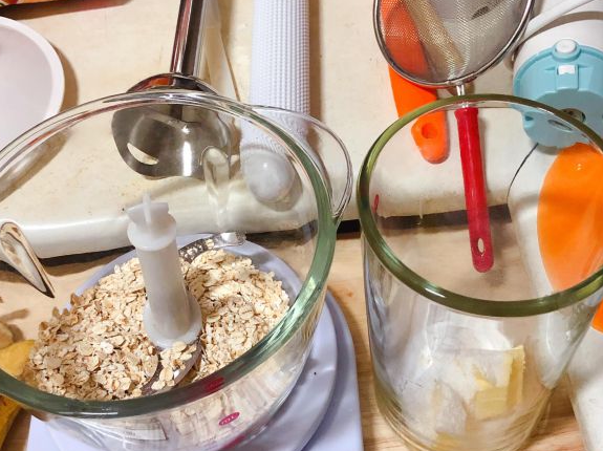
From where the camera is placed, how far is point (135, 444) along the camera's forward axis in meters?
0.42

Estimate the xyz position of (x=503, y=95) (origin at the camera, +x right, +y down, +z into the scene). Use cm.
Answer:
(11, -7, 42)

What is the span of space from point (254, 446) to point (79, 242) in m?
0.19

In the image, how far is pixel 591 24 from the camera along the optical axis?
20.0 inches

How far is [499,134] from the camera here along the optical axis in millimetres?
547

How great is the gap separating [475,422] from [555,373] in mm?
52

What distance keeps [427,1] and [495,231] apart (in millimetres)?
210

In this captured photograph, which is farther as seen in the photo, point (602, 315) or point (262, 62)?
point (262, 62)

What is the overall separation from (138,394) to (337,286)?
0.16 meters

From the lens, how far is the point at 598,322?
1.57 ft

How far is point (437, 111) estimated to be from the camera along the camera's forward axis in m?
0.48

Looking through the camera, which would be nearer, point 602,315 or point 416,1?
point 602,315

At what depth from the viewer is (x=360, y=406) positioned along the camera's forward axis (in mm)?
482

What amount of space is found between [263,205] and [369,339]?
11 cm

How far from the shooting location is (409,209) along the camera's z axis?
19.5 inches

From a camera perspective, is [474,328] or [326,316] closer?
[474,328]

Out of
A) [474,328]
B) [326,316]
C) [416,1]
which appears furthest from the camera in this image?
[416,1]

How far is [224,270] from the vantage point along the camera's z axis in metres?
0.48

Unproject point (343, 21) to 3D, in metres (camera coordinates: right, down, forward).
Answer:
(0.03, -0.17, 0.65)

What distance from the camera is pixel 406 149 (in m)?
0.50

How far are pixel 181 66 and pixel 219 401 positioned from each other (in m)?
0.27

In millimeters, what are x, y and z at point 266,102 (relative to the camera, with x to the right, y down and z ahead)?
(-24, -87, 555)

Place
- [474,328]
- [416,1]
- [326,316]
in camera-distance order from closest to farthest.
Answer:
[474,328] < [326,316] < [416,1]
